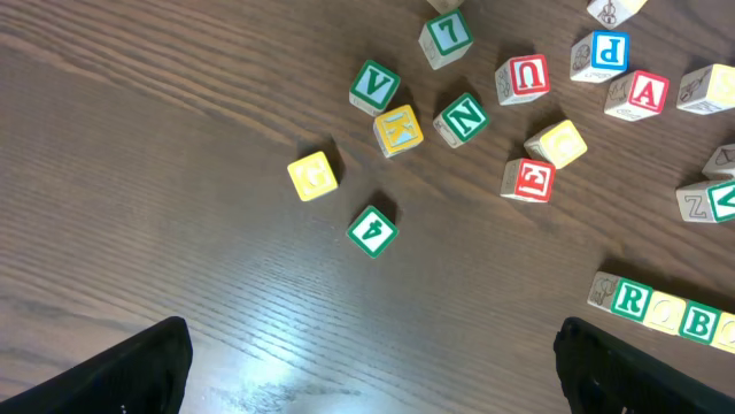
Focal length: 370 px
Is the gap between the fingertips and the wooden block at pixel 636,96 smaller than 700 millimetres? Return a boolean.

true

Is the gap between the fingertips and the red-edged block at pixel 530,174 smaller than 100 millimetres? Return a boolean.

false

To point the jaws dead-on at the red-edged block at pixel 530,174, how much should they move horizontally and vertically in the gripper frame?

right: 126 millimetres, then down: 33 millimetres

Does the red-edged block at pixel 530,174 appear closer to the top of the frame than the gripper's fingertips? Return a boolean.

true

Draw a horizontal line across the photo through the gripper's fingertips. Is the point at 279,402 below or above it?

below

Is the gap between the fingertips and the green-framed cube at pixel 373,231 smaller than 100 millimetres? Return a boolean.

false

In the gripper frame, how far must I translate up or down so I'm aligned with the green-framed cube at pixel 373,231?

down: 71 millimetres

